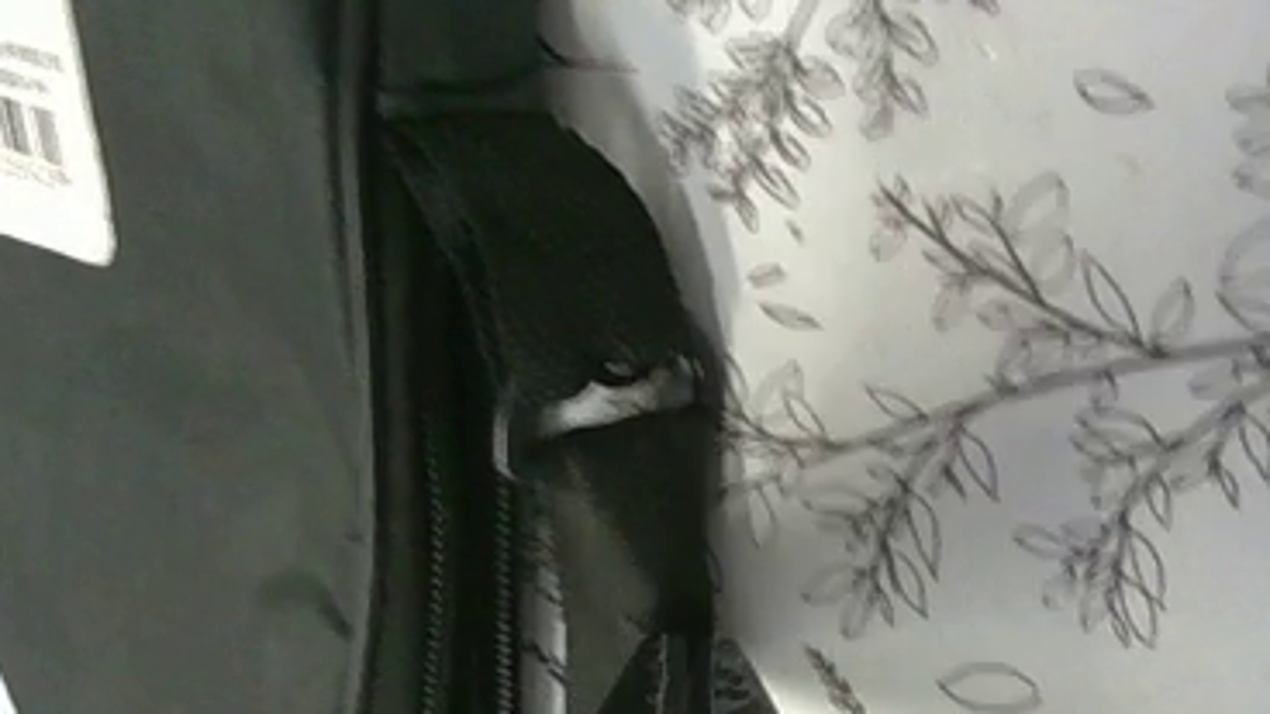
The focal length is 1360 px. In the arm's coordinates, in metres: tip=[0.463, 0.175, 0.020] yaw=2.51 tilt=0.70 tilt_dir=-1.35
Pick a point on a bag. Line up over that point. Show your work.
Bag: pixel (122, 312)
Going straight down, the gripper lands at: (722, 642)
Offset right in the picture ≈ -0.052 m
Offset up in the picture ≈ 0.040 m
Picture right, in the arm's axes = (cos(yaw), sin(yaw)) = (cos(2.51), sin(2.51)) = (-0.807, 0.590)
Picture up, in the arm's axes = (-sin(yaw), cos(yaw)) = (-0.590, -0.807)
Move = offset right × picture right + offset up × picture up = -0.052 × (-0.807, 0.590) + 0.040 × (-0.590, -0.807) = (0.018, -0.063) m
Target = tip + move = (0.463, 0.175) + (0.018, -0.063) = (0.481, 0.112) m
Distance to move = √(0.018² + (-0.063)²) = 0.066 m
Lined up already (within 0.02 m)? 0.066 ≥ 0.02, so no
